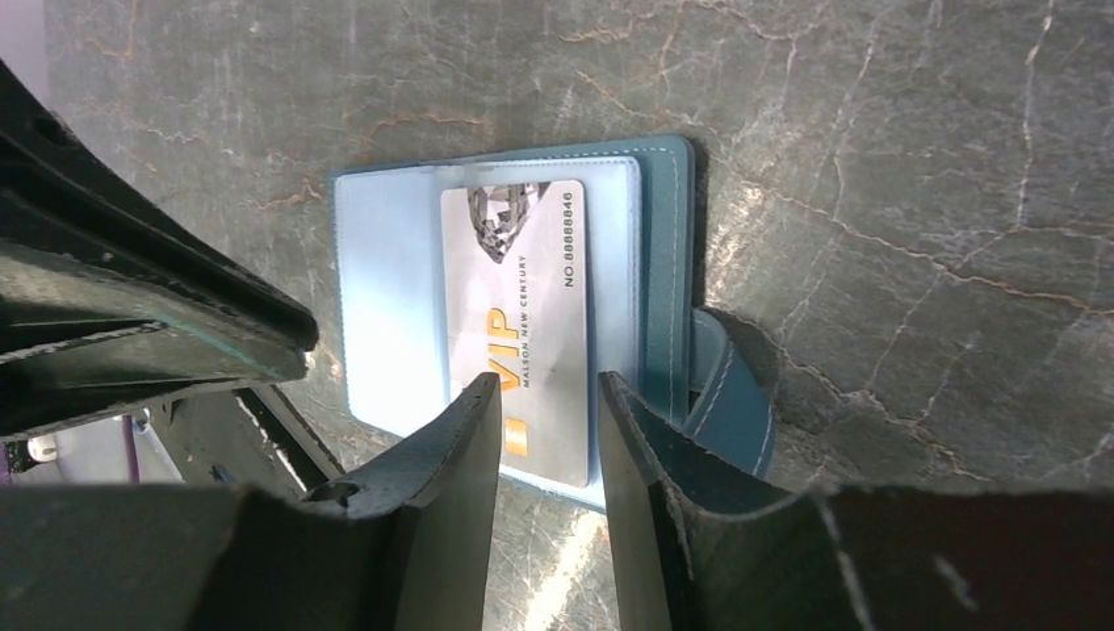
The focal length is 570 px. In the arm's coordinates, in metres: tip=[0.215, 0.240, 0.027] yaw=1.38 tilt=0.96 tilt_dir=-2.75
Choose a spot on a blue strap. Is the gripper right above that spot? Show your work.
Blue strap: pixel (729, 423)
Where the gripper would land: (570, 376)
Offset right in the picture ≈ 0.047 m
Offset up in the picture ≈ -0.003 m
Picture right, in the arm's axes = (cos(yaw), sin(yaw)) = (cos(1.38), sin(1.38)) = (0.190, 0.982)
Picture up, in the arm's axes = (-sin(yaw), cos(yaw)) = (-0.982, 0.190)
Move = offset right × picture right + offset up × picture up = 0.047 × (0.190, 0.982) + (-0.003) × (-0.982, 0.190) = (0.012, 0.046) m
New position = tip + move = (0.215, 0.240) + (0.012, 0.046) = (0.227, 0.286) m
Length of the move = √(0.012² + 0.046²) = 0.048 m
Lined up (within 0.02 m)? 0.048 ≥ 0.02, so no
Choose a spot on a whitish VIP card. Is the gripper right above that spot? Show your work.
Whitish VIP card: pixel (512, 226)
Where the gripper would land: (570, 376)
Offset right in the picture ≈ -0.018 m
Offset up in the picture ≈ 0.040 m
Picture right, in the arm's axes = (cos(yaw), sin(yaw)) = (cos(1.38), sin(1.38)) = (0.190, 0.982)
Picture up, in the arm's axes = (-sin(yaw), cos(yaw)) = (-0.982, 0.190)
Move = offset right × picture right + offset up × picture up = -0.018 × (0.190, 0.982) + 0.040 × (-0.982, 0.190) = (-0.043, -0.010) m
New position = tip + move = (0.215, 0.240) + (-0.043, -0.010) = (0.172, 0.230) m
Length of the move = √((-0.043)² + (-0.010)²) = 0.044 m
Lined up (within 0.02 m)? 0.044 ≥ 0.02, so no
